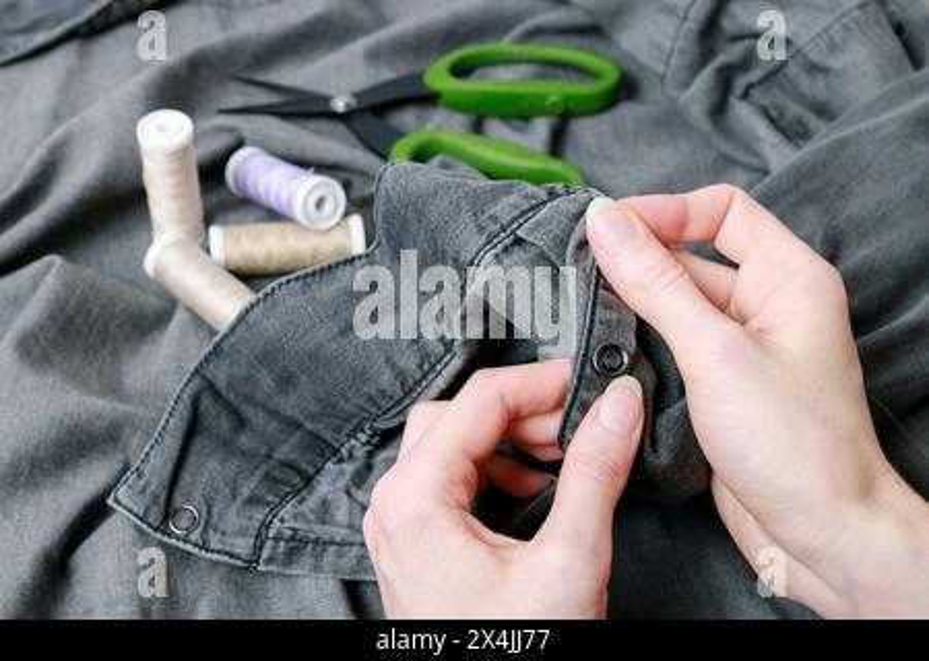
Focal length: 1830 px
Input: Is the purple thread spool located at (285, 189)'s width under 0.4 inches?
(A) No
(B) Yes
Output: A
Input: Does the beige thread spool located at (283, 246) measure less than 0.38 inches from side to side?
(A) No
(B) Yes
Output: A
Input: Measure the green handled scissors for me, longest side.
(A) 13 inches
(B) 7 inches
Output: B
